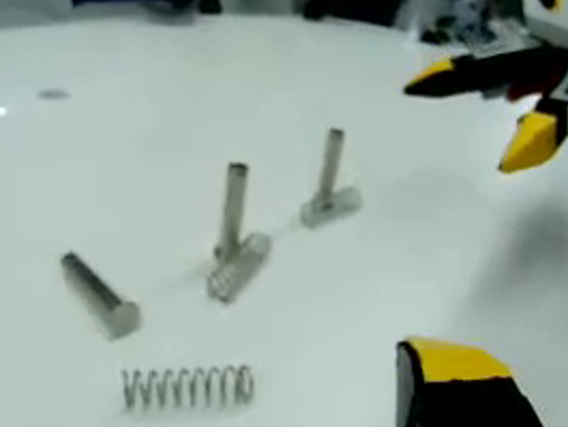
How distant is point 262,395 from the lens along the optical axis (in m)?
0.186

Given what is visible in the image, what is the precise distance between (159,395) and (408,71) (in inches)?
33.61

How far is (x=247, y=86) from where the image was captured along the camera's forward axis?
604 mm

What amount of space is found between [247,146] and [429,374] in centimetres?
33.9

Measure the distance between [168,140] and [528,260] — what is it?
32.5cm

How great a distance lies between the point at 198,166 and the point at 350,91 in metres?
0.374

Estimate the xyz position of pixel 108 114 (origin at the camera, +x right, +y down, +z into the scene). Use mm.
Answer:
(-180, -100, 435)

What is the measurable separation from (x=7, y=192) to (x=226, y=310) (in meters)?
0.181

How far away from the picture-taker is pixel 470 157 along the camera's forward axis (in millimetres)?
485

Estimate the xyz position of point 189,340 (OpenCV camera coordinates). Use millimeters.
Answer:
(-41, 60, 205)

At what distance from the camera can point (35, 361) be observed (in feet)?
0.558

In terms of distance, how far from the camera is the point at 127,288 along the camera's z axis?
22.5 cm

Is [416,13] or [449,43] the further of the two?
[416,13]

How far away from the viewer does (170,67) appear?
651 mm

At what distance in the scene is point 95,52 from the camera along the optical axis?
27.16 inches

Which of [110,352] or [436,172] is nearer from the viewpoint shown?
[110,352]

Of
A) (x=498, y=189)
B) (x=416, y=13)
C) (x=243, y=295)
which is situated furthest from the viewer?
(x=416, y=13)

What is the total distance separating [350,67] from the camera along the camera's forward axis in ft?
2.736

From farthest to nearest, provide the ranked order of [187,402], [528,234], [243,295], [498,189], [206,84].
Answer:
1. [206,84]
2. [498,189]
3. [528,234]
4. [243,295]
5. [187,402]

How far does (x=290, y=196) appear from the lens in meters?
0.345

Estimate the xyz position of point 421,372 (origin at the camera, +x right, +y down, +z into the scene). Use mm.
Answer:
(35, 39, 104)

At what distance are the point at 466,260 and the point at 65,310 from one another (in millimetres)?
254

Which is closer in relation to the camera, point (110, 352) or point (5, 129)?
point (110, 352)
